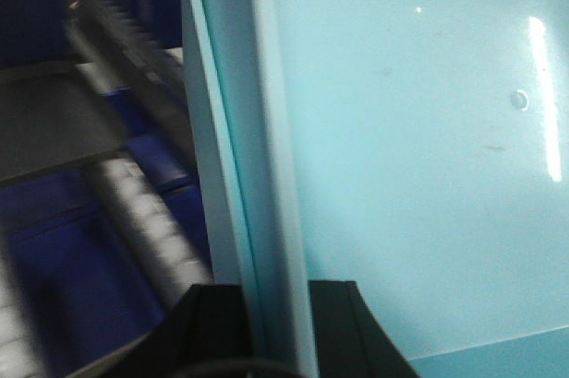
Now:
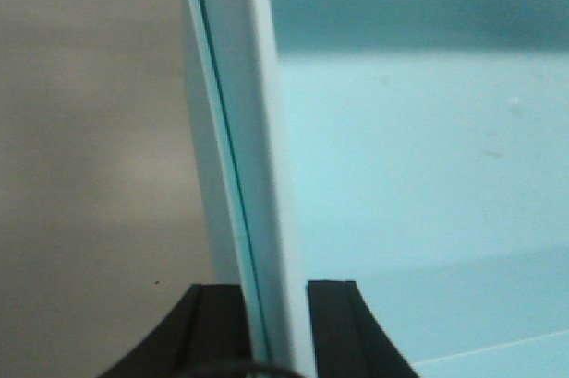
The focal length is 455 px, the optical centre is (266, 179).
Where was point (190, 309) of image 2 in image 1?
on the gripper
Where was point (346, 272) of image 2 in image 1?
[346, 271]
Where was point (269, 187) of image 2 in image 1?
[270, 183]
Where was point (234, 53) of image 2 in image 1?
[235, 50]
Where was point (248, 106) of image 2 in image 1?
[249, 103]
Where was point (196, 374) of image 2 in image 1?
on the gripper
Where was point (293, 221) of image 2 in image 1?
[294, 216]
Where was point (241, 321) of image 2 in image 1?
on the gripper
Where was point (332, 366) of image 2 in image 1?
on the gripper
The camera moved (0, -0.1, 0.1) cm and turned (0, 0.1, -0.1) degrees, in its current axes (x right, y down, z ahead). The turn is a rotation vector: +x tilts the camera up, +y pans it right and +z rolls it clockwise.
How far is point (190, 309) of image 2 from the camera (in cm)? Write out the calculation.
In image 1: it moves with the camera, so can't triangulate
Depth by eye ≈ 9.3 cm
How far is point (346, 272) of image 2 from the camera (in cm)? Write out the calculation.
In image 1: (346, 271)
Lens distortion: small
Corrected for the turn = (346, 271) rotated by (0, -0.1, 0.1) degrees = (345, 271)
Shift in x = 345 − 346 = -1 px, too small to triangulate
Depth by eye ≈ 19.1 cm
